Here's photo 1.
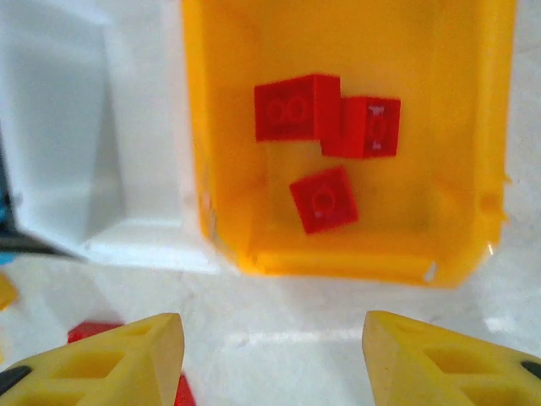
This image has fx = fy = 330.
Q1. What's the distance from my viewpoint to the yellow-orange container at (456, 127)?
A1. 146mm

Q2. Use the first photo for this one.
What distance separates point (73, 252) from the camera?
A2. 225mm

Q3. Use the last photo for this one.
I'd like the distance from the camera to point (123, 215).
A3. 260mm

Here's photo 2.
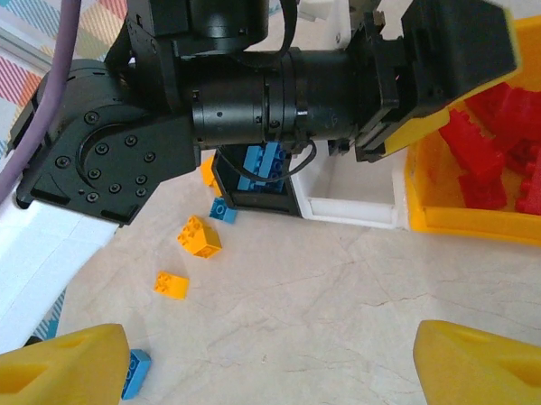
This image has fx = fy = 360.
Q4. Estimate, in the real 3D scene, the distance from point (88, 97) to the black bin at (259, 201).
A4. 301mm

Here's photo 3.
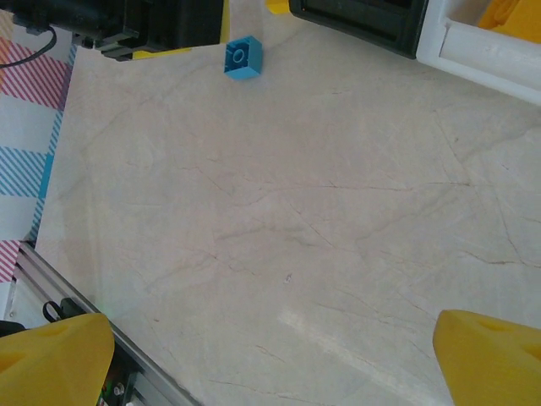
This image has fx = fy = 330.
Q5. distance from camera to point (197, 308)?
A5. 358mm

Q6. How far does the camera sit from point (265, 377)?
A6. 302mm

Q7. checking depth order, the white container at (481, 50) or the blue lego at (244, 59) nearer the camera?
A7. the white container

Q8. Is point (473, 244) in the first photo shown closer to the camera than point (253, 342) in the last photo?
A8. yep

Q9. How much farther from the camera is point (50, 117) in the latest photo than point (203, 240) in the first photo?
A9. 464mm

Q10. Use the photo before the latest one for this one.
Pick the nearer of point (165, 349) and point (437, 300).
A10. point (437, 300)

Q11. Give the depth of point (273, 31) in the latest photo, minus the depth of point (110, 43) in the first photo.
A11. 91mm

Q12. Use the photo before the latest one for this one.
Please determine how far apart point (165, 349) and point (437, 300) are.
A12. 385mm

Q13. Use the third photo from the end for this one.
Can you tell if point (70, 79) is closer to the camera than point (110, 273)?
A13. yep

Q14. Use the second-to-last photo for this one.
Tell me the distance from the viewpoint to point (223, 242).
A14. 514mm

